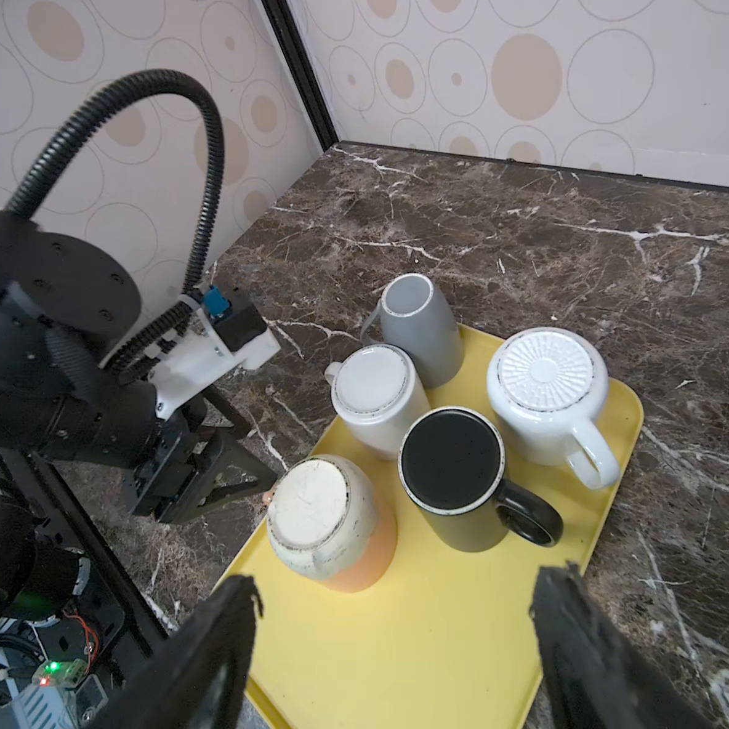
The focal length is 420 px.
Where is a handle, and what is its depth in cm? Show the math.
Position in the image: (529, 515)
Edges: (495, 496), (562, 535)
Size in the image = √((562 - 495)² + (535 - 496)²) = 78 px
True size ≈ 5.2 cm
Depth = focal length × true size / size in the image = 420 × 5.2 / 78 = 28.0 cm
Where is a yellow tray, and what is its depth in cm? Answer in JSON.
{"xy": [418, 653], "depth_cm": 32.5}
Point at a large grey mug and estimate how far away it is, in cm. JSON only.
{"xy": [414, 311], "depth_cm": 38.3}
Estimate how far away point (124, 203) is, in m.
0.644
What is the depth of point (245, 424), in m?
0.400
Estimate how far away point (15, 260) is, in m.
0.180
